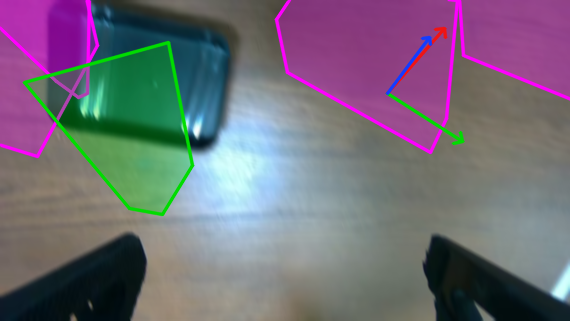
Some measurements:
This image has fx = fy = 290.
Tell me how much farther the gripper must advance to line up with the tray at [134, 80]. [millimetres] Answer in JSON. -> {"result_mm": 270}
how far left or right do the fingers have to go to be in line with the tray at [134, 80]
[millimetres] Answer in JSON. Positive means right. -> {"right_mm": -181}
